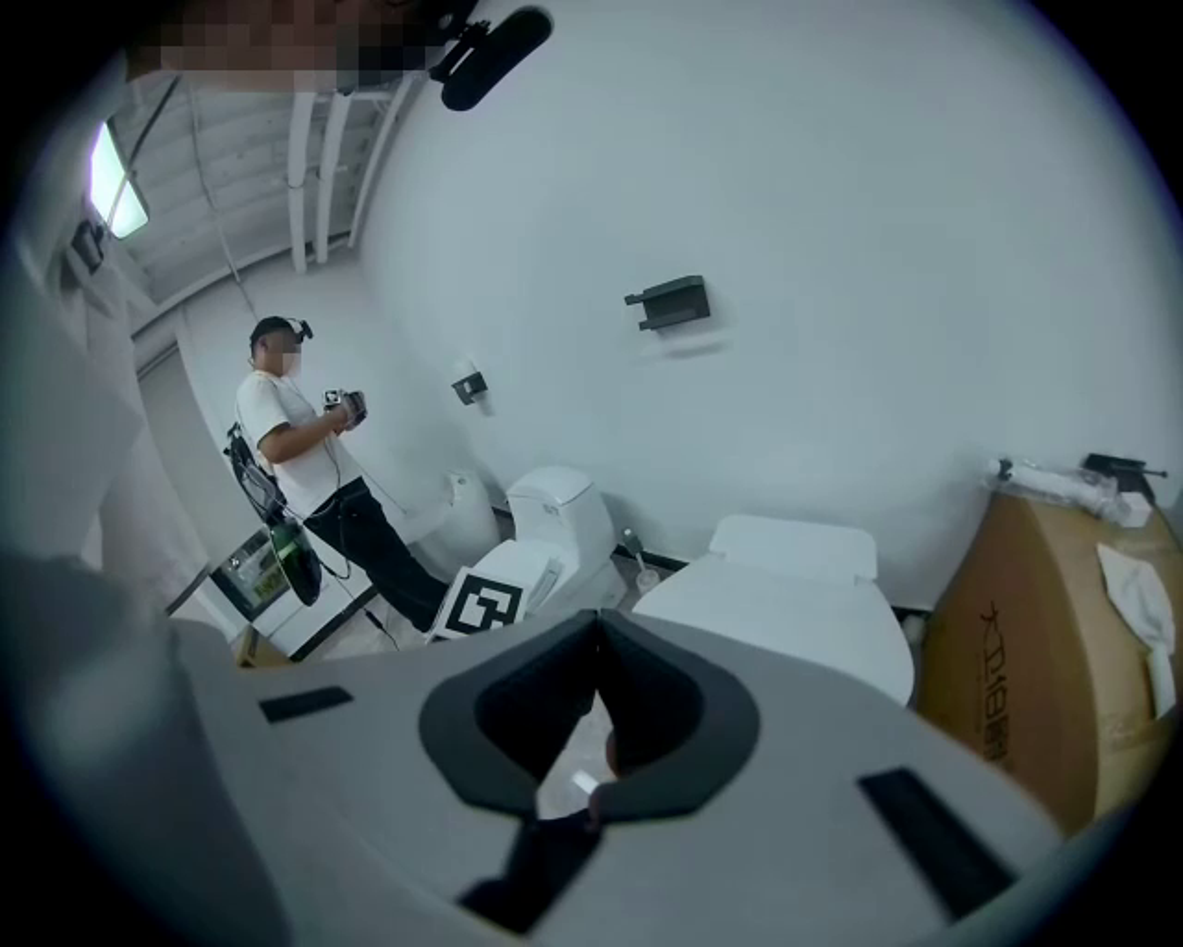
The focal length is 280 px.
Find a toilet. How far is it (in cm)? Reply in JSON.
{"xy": [561, 553], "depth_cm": 96.9}
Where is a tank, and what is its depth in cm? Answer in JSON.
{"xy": [557, 504], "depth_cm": 90.0}
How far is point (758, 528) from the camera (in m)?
0.664
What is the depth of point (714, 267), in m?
0.511
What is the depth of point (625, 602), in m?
1.188
